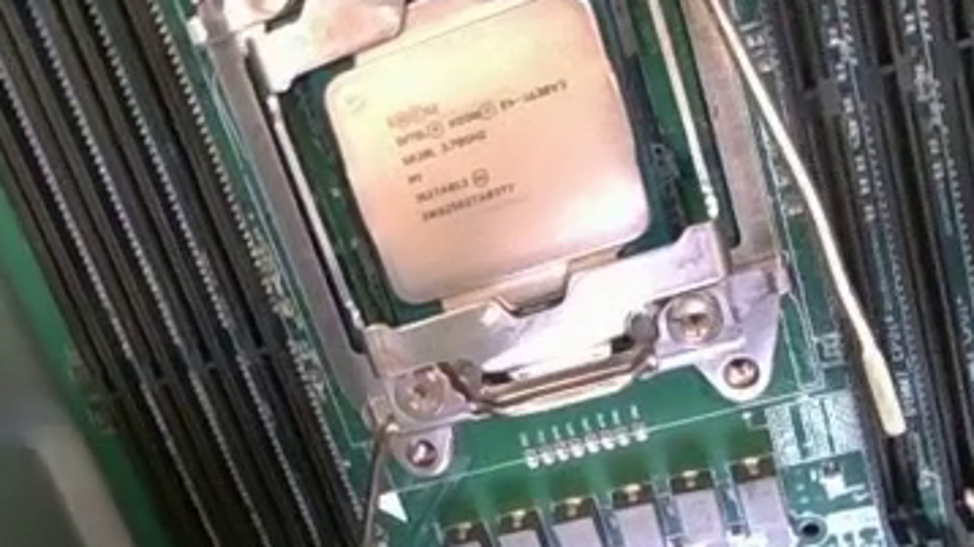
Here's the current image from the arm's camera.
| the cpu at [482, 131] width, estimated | 4.4 cm |
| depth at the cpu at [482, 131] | 16.4 cm |
